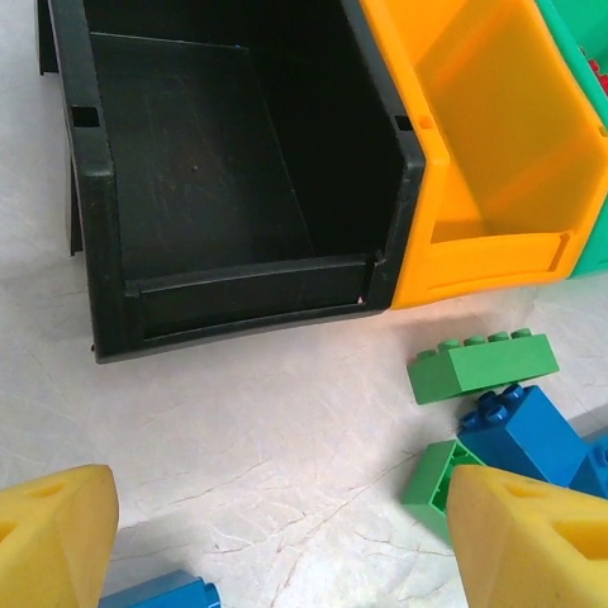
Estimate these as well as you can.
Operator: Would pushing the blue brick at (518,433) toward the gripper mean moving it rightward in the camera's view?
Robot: no
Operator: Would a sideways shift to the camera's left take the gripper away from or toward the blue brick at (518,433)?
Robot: away from
